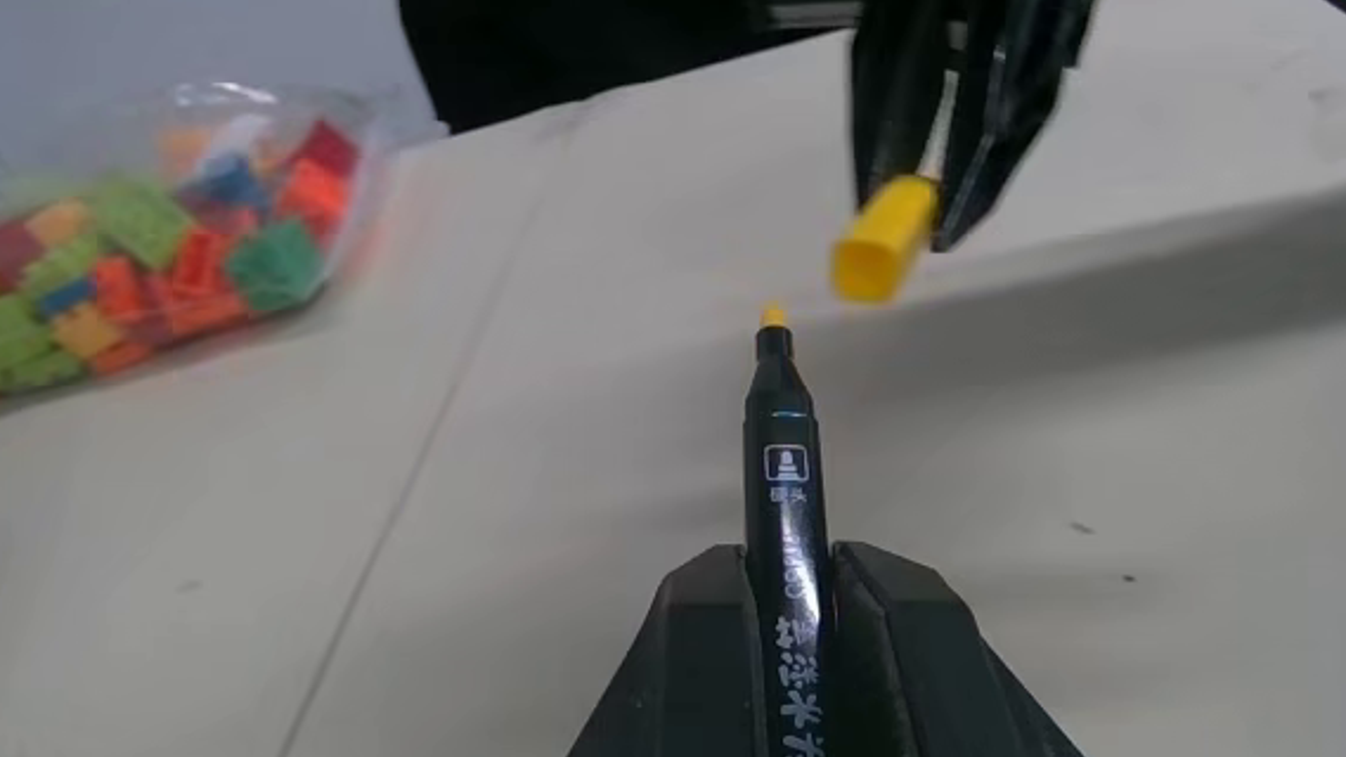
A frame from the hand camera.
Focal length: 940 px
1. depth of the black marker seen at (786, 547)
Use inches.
3.7
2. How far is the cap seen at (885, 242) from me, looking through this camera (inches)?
5.4
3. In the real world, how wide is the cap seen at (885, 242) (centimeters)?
1.1
